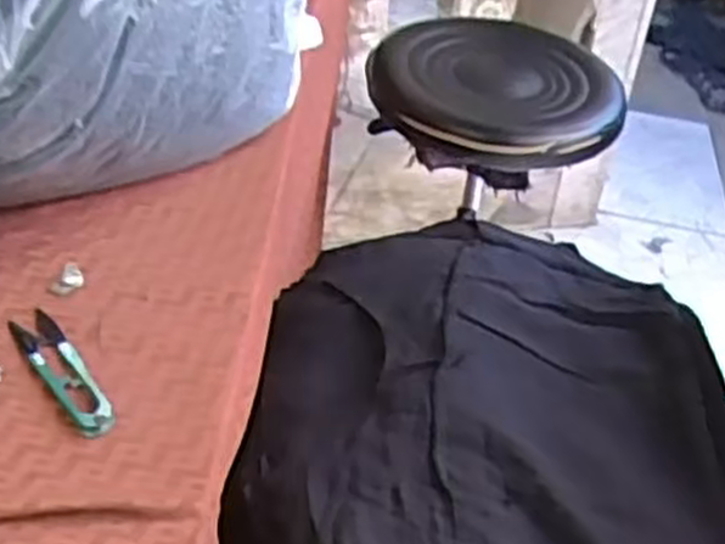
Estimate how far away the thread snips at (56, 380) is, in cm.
53.0
